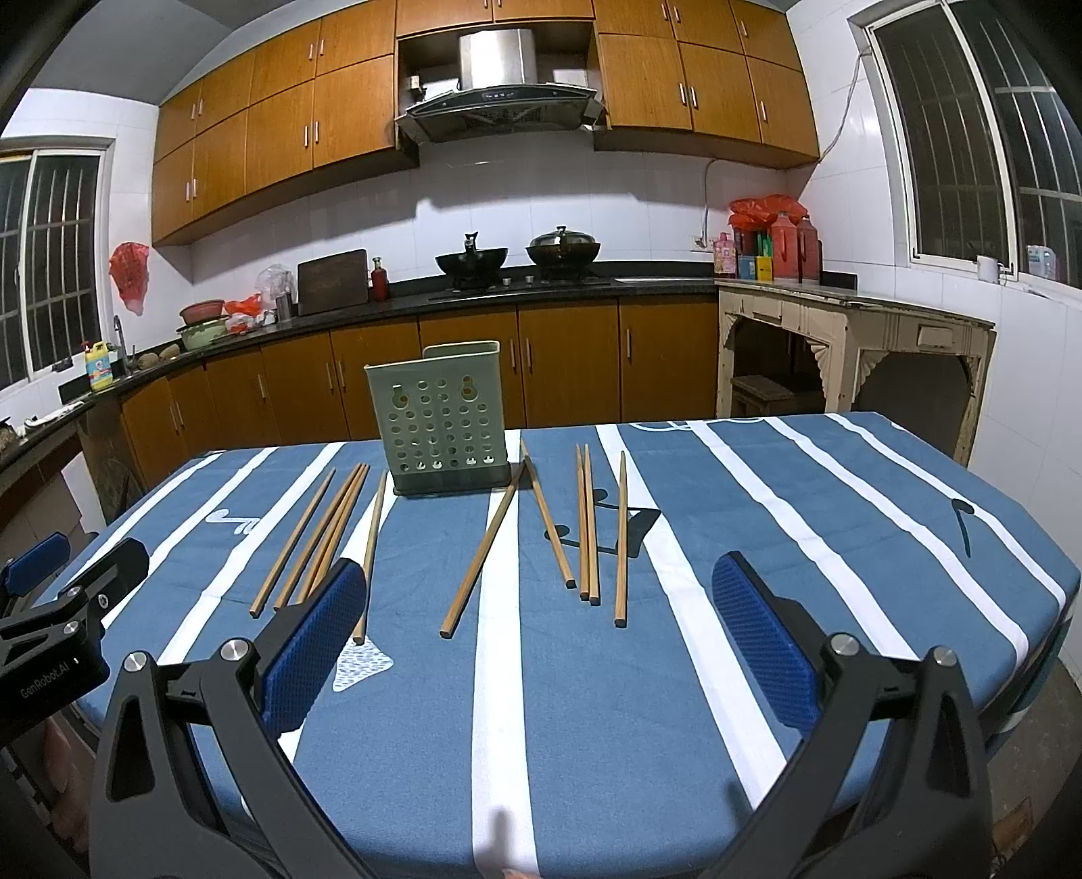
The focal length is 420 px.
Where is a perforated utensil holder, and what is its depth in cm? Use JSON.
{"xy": [437, 404], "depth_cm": 39.2}
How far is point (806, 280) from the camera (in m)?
1.614
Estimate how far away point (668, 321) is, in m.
1.492
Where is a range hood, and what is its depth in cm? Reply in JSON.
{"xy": [501, 96], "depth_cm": 124.5}
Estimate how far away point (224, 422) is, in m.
1.590
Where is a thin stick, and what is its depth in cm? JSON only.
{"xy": [452, 618], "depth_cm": 26.0}
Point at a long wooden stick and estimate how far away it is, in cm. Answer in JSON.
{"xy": [550, 526], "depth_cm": 35.3}
